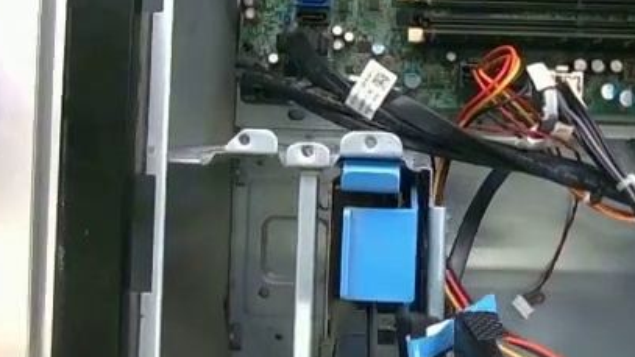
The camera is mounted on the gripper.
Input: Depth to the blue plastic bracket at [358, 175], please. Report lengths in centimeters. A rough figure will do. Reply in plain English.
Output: The camera is 17 cm from the blue plastic bracket at [358, 175].
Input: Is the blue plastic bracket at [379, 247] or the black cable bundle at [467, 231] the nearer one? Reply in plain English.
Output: The blue plastic bracket, it seems.
